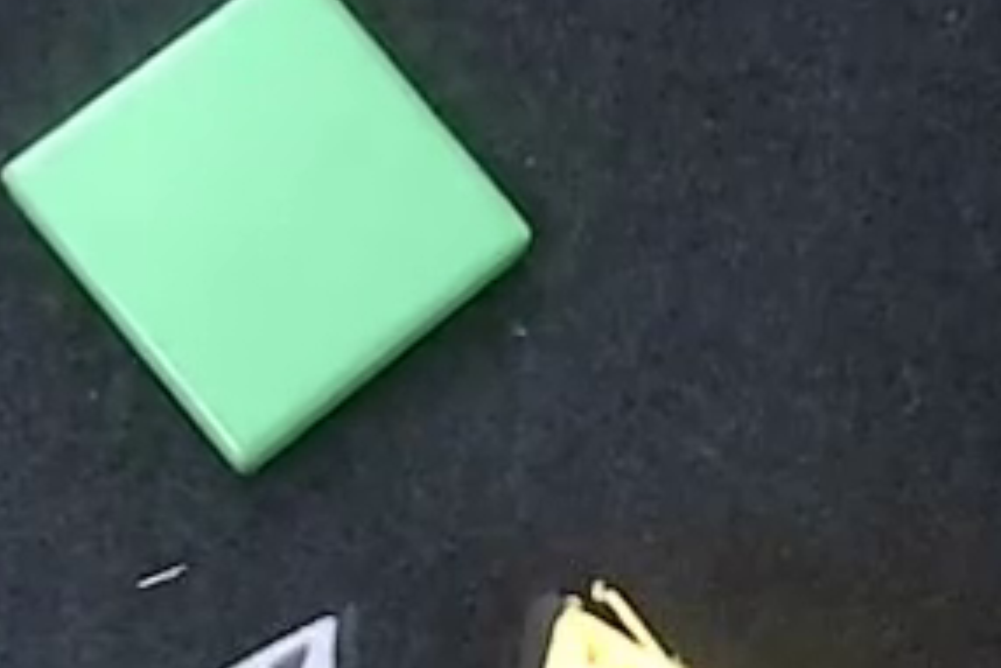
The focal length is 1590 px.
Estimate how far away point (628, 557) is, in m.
0.147
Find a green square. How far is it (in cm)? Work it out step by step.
Position in the image: (267, 204)
Opposite edges: (147, 59), (391, 361)
Span in pixels = √((391 - 147)² + (361 - 59)²) = 388 px
True span ≈ 3.4 cm
Depth = focal length · true span / span in pixels = 1590 · 3.4 / 388 = 13.9 cm
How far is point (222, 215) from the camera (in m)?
0.139
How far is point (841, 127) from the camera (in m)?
0.154
